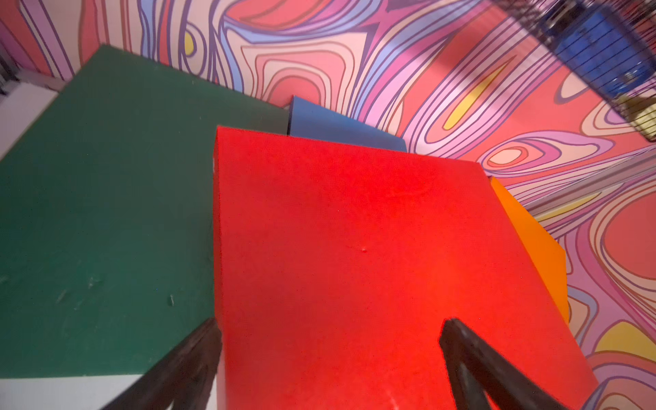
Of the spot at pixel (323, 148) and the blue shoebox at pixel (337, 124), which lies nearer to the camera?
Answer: spot at pixel (323, 148)
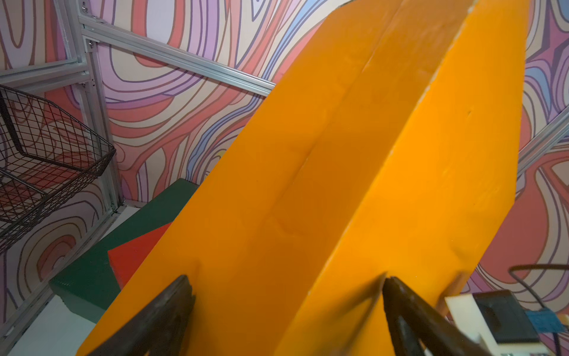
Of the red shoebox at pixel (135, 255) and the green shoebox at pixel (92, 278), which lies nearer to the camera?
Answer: red shoebox
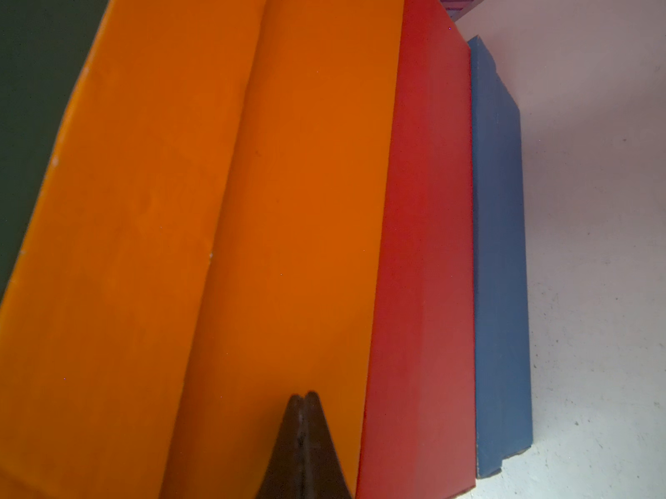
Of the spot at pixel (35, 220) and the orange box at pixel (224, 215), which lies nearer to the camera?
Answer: spot at pixel (35, 220)
